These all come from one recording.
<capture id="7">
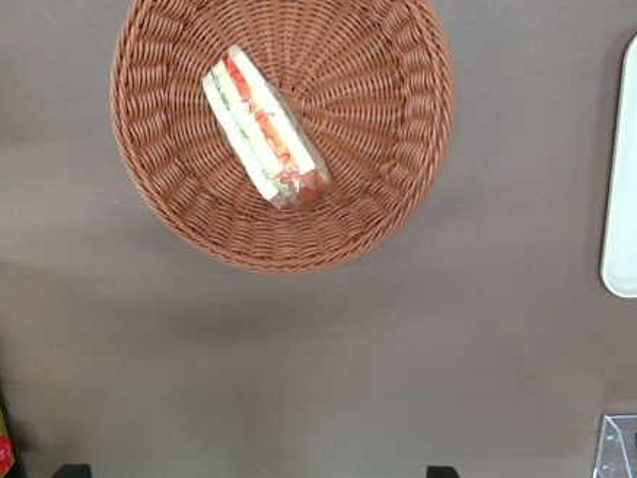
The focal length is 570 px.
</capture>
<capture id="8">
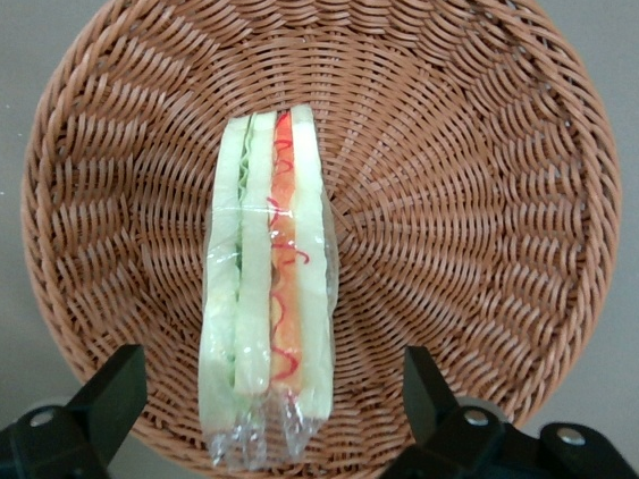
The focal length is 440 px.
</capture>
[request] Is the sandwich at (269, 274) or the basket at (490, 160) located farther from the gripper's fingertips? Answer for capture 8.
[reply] basket
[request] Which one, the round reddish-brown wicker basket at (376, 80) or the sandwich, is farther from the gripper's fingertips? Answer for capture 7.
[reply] round reddish-brown wicker basket
